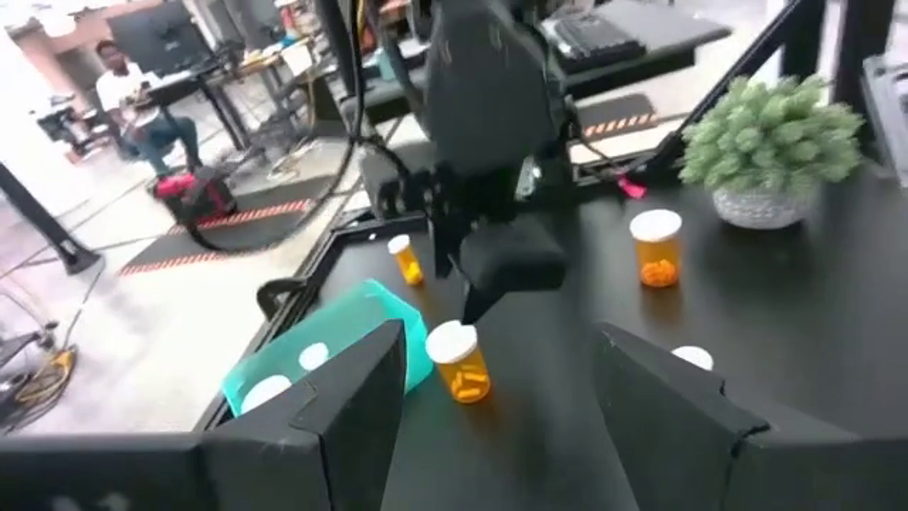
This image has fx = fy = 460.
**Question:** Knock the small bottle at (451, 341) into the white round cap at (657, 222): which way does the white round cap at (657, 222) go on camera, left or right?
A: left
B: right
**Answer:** B

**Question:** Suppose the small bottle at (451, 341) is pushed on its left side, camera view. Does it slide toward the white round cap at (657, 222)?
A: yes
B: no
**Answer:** A

